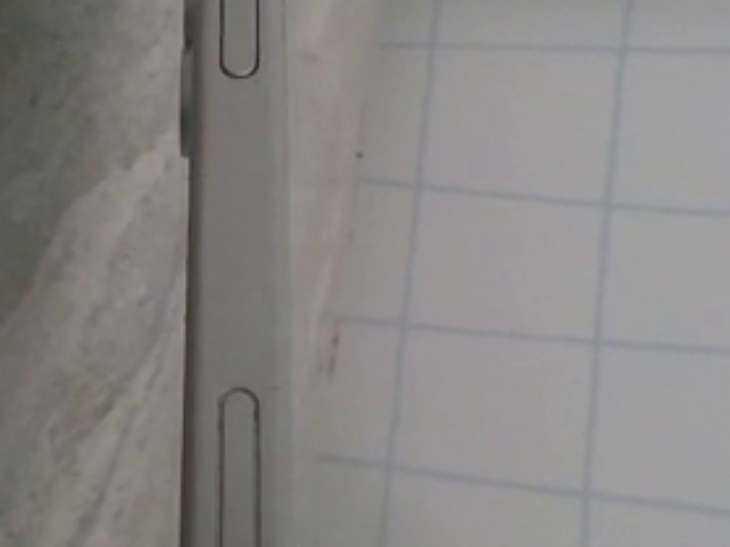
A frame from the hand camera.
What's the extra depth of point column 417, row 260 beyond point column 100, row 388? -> 34.5 cm.
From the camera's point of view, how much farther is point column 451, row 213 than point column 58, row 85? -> 38.2 cm.
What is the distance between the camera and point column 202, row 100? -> 8.9 cm.
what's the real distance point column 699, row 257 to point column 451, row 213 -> 11.8 cm.
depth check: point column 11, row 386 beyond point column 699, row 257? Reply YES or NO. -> NO.
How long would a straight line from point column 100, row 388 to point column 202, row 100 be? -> 10.3 cm.
